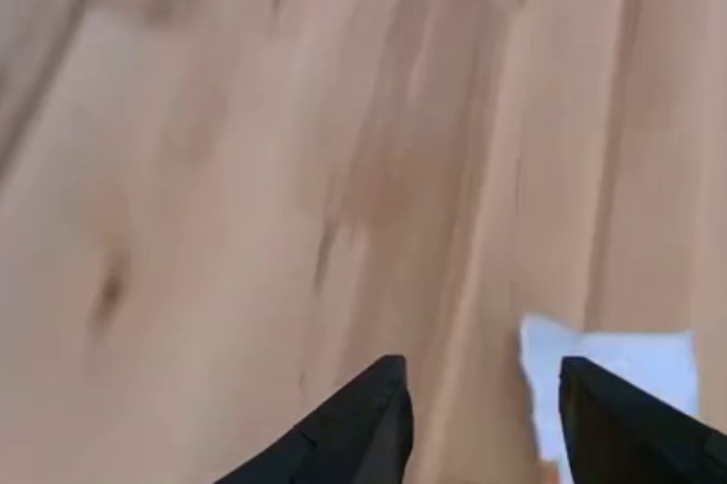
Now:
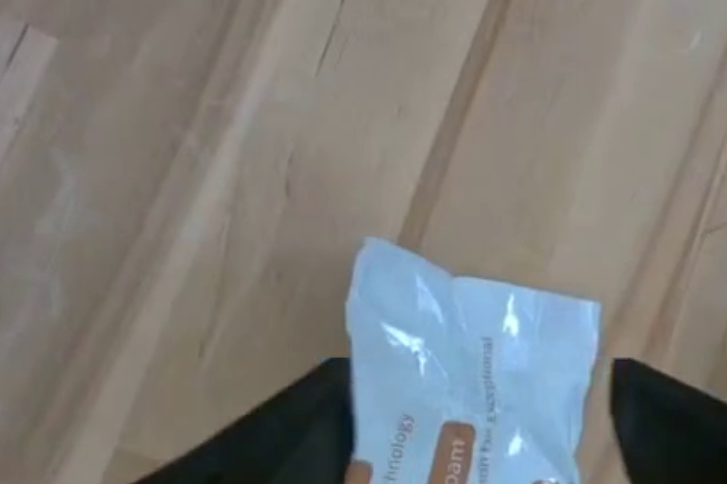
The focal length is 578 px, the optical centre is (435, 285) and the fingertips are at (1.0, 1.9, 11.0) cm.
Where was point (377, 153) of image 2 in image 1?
[558, 256]
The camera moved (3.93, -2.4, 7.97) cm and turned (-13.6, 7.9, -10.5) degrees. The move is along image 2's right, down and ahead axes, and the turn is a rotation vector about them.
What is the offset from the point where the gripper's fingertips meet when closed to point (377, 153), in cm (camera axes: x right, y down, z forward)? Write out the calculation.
In image 1: (558, 256)
Lens distortion: small
Without the rotation = (558, 256) rotated by (13.6, -7.9, 10.5) degrees = (496, 133)
Shift in x = 496 - 377 = 119 px
Pixels from centre = 496 - 435 = 61 px
Depth = (focal length * move right - pixels from centre * move ahead) / shift = (578 * 3.93 - 61 * 7.97) / 119 = (2271.54 - 486.17) / 119 = 1785.37 / 119 = 15.0 cm
Right of the camera = (x - centre x) * depth / focal length = (377 - 435) * 15.0 / 578 = -1.5 cm
Down from the camera = (y - centre y) * depth / focal length = (153 - 285) * 15.0 / 578 = -3.4 cm
From the fingertips = (right, down, depth) - fingertips = (-1.5, -3.4, 15.0) - (1.0, 1.9, 11.0) = (-2.5, -5.3, 4.0) cm
Between the fingers? no
